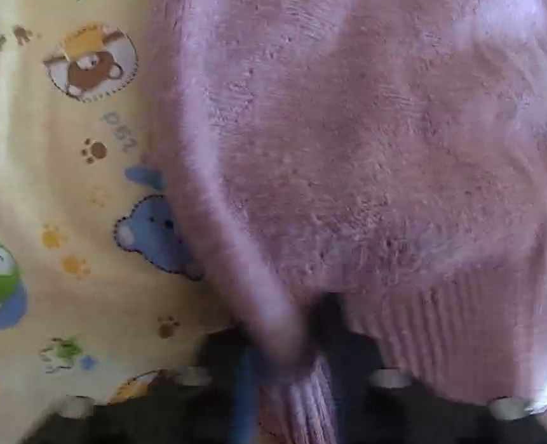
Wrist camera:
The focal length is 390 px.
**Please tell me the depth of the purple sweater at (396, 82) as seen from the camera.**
0.150 m from the camera.

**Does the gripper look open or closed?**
The gripper looks closed, or nearly so, with its dark fingers close together around part of the garment.

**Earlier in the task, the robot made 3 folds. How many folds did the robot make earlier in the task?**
The robot made 3 folds earlier in the task.

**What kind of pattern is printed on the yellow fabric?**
Cartoon animals and paw prints

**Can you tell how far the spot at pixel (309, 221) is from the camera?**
Around 0.129 m.

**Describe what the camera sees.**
A fuzzy garment in a pinkish purple shade lies on a pale yellow printed cloth. Dark, blurry gripper parts reach in from the bottom of the view, at a ribbed part of the garment.

